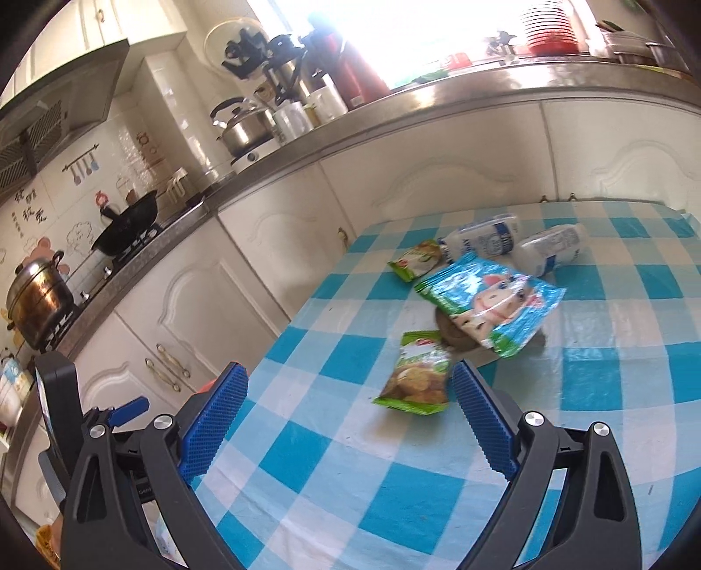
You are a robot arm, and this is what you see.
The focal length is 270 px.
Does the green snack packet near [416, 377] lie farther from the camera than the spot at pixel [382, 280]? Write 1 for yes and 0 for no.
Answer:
0
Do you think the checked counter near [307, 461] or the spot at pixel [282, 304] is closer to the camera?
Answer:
The checked counter near [307, 461]
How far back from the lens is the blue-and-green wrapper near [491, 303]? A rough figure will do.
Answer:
Around 18cm
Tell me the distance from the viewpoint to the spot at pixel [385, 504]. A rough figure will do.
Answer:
Around 14cm
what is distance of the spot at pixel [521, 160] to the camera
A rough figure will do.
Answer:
Around 31cm
